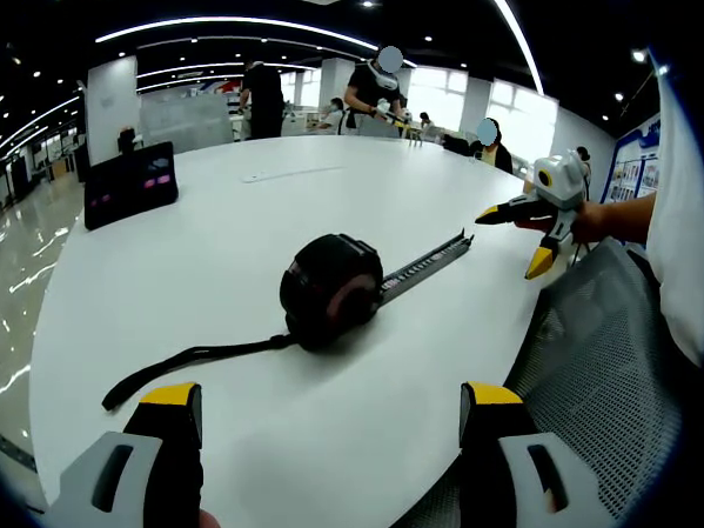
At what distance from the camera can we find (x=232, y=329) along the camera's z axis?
21.1 cm

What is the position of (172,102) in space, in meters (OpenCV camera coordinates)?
(-0.814, -0.763, 0.743)

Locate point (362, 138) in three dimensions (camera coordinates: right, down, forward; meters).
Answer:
(0.071, -0.756, 1.366)

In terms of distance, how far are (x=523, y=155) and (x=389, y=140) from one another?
461.4 centimetres

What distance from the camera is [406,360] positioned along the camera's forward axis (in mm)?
211

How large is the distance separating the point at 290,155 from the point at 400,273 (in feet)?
2.217

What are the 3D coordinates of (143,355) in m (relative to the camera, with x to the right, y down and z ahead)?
(-0.197, 0.086, 0.163)

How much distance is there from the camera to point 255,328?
0.216m

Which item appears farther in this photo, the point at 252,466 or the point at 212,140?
the point at 212,140

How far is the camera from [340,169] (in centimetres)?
68.1

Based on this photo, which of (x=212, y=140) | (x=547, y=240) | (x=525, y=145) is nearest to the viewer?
(x=547, y=240)

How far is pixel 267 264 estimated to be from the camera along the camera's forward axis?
29.6 centimetres

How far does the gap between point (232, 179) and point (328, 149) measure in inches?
19.32

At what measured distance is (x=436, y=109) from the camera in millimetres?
5051

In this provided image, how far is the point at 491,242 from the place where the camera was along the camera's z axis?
0.441m

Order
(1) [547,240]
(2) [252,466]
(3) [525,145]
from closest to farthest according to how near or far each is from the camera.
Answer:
1. (2) [252,466]
2. (1) [547,240]
3. (3) [525,145]

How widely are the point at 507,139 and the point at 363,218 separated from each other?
5772 millimetres

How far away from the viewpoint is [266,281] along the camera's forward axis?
0.270 m

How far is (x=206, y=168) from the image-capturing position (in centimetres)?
62.0

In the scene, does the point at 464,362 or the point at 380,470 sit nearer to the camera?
the point at 380,470

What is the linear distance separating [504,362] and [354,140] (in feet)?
4.233

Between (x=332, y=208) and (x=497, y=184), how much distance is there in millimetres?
964
